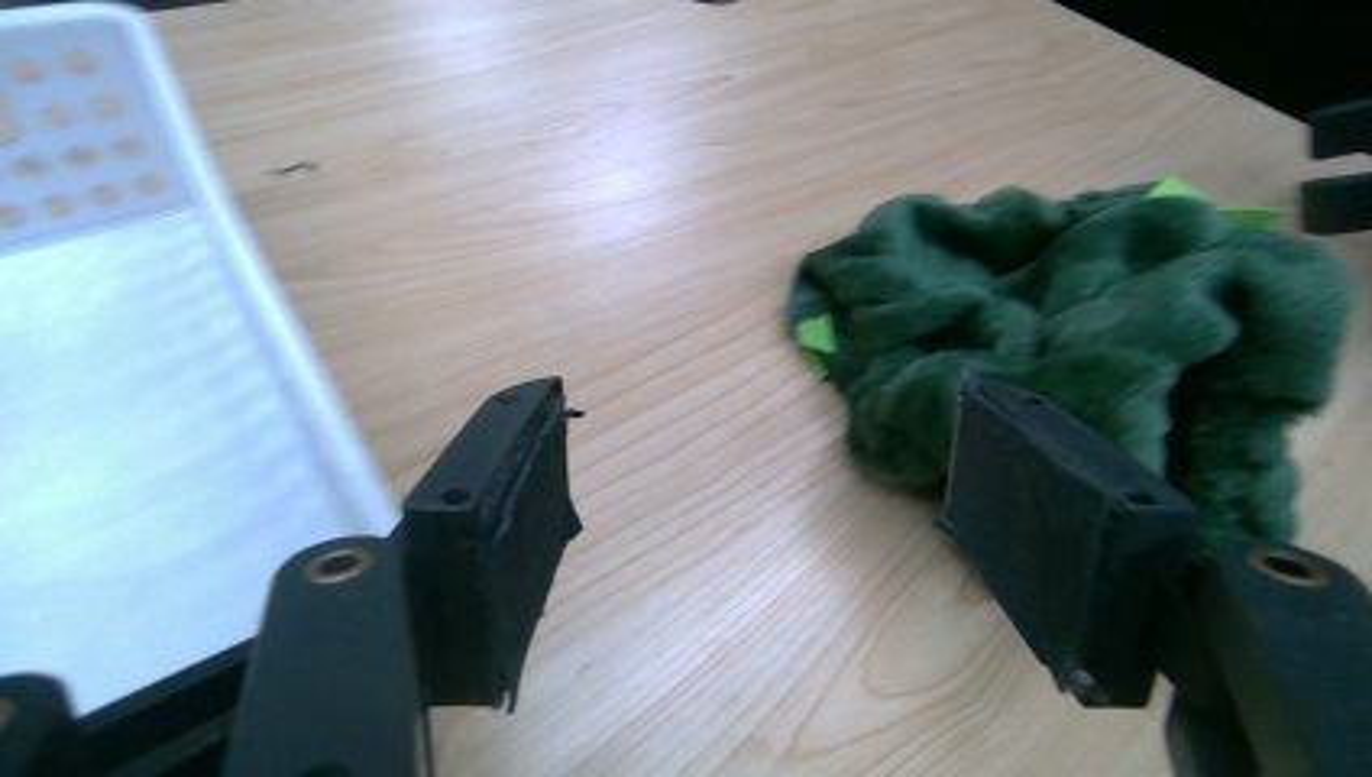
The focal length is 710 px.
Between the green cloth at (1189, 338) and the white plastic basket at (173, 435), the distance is 11 inches.
